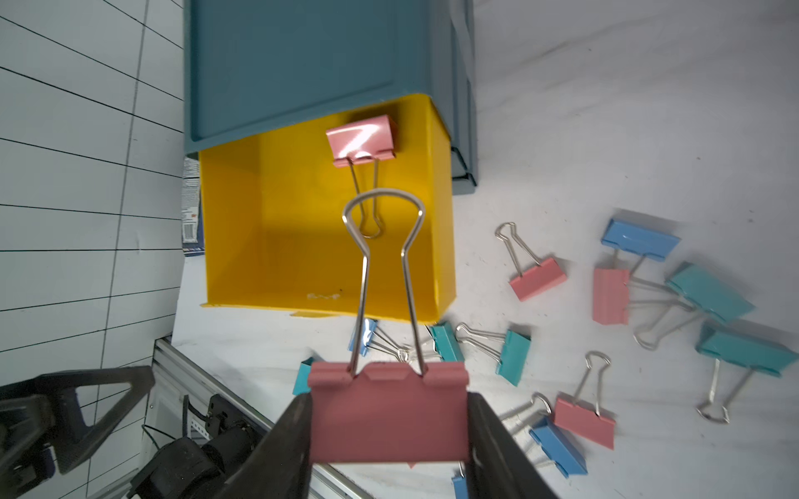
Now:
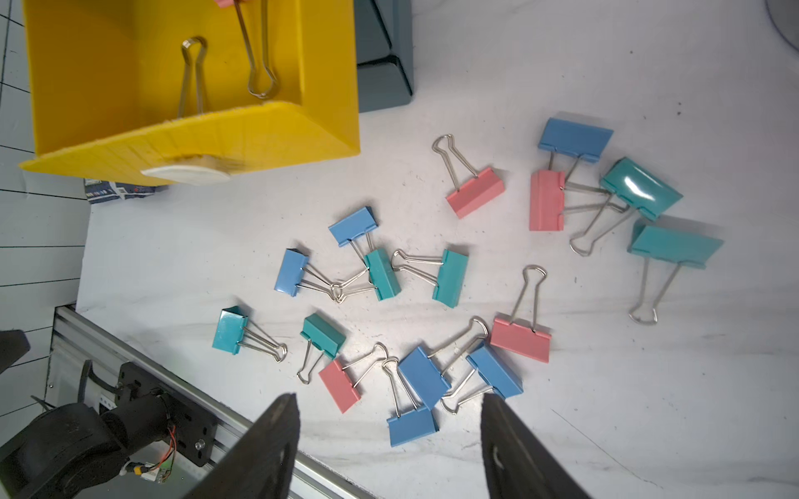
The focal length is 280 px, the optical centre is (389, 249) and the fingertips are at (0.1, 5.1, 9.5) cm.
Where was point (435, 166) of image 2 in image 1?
[497, 250]
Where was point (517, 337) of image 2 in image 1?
[580, 418]
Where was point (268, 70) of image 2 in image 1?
[378, 223]
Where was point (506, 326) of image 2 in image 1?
[569, 407]
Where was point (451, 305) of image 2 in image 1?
[514, 382]
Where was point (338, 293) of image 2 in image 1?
[405, 357]
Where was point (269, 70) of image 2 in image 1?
[379, 223]
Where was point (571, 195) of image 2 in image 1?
[636, 290]
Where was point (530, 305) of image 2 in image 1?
[593, 388]
